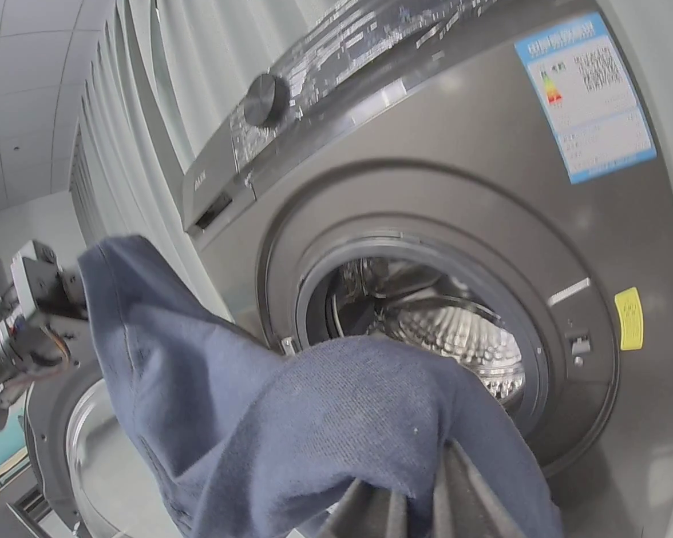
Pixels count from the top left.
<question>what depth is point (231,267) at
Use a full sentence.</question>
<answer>Point (231,267) is at a depth of 18.3 inches.</answer>
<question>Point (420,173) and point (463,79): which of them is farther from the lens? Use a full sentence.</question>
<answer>Of the two, point (420,173) and point (463,79), the farther is point (420,173).</answer>
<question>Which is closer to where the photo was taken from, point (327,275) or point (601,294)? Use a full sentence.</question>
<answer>Point (327,275) and point (601,294) differ in depth, and the closer of them is point (601,294).</answer>
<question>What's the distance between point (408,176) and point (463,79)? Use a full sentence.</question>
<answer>Measured point to point, point (408,176) and point (463,79) are 3.6 inches apart.</answer>
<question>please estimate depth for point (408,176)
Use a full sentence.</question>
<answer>The depth of point (408,176) is 9.7 inches.</answer>
